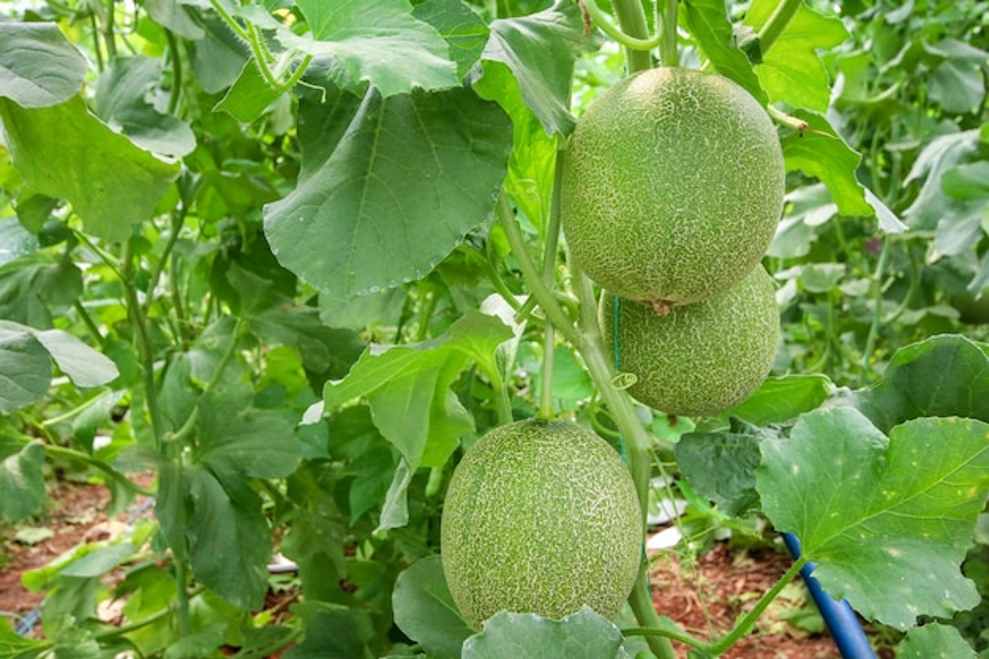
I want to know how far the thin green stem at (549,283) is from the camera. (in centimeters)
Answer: ~101.2 cm
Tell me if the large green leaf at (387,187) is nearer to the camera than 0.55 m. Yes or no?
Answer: No
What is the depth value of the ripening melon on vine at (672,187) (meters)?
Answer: ~0.915 m
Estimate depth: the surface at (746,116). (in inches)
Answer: ~36.8 in
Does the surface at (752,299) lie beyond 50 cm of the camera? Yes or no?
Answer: Yes
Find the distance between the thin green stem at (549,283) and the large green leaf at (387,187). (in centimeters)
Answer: ~15.4 cm
